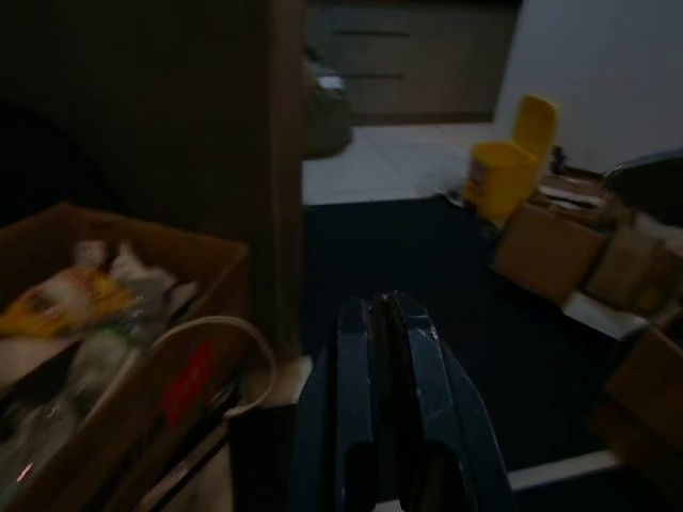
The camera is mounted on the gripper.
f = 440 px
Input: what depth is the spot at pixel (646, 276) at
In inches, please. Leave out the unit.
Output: 42.7
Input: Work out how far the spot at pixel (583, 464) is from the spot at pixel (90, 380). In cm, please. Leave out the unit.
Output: 94.1
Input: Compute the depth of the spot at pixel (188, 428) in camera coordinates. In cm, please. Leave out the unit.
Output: 52.1
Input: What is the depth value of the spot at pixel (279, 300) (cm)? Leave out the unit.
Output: 94.0
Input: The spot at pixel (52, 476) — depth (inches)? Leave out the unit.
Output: 12.8
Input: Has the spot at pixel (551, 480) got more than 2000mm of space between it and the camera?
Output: no
